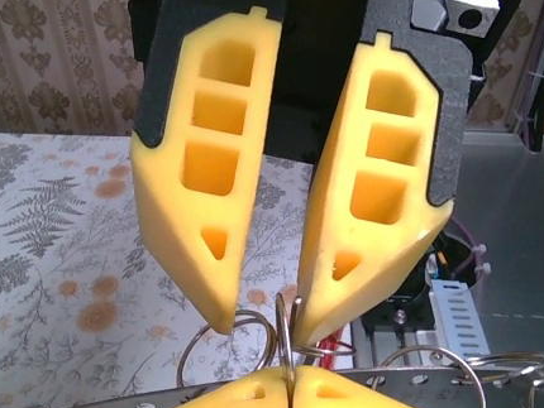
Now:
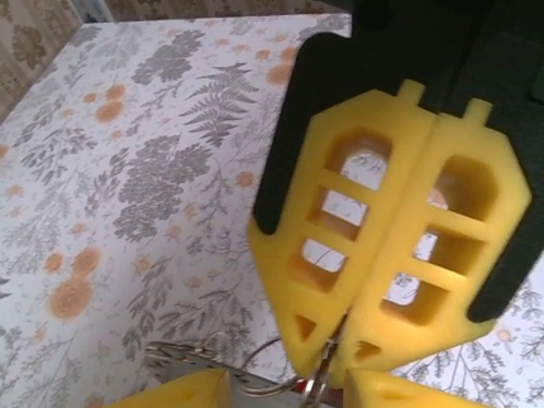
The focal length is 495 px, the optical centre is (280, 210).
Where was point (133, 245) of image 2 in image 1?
out of view
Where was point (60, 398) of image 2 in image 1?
out of view
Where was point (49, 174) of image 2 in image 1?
out of view
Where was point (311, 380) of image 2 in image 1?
moved
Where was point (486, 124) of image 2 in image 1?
moved
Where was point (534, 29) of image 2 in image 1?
moved
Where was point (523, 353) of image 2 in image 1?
out of view
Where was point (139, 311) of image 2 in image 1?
out of view
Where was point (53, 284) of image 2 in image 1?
out of view
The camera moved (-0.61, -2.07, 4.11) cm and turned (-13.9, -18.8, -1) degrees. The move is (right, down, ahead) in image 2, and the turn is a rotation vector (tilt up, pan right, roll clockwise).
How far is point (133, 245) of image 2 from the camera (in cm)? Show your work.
In image 1: out of view, so can't triangulate
Depth ≈ 51.1 cm
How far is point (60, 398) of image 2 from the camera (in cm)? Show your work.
In image 1: out of view, so can't triangulate
Depth ≈ 42.3 cm
